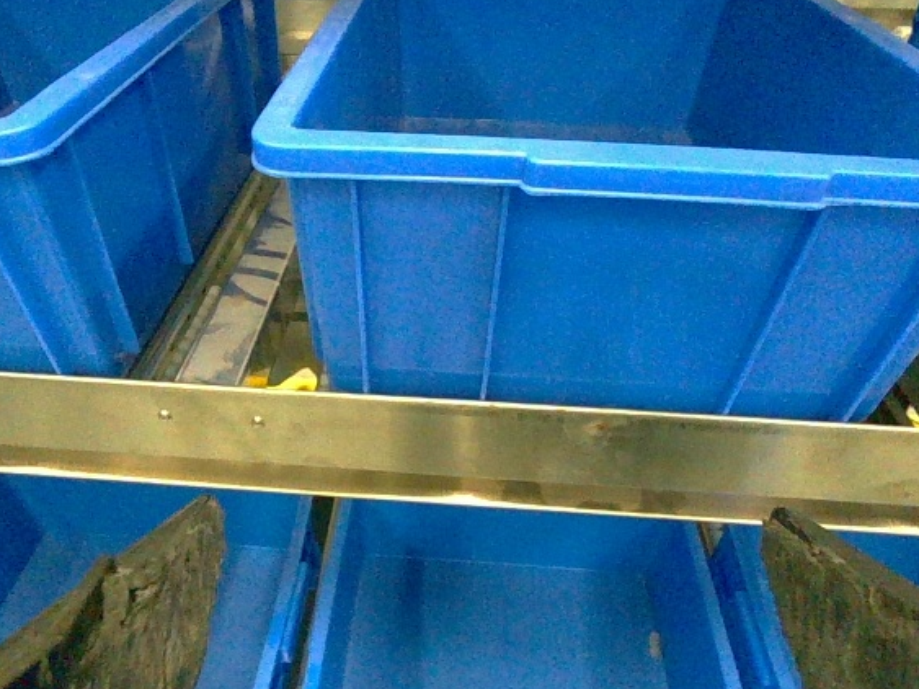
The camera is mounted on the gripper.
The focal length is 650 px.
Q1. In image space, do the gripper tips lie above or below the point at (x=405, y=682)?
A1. above

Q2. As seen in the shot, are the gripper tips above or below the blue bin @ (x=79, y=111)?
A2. below

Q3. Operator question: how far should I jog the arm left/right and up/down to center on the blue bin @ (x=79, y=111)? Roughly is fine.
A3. left: 18 cm; up: 2 cm

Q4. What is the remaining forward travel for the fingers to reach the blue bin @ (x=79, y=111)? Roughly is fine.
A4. ~27 cm

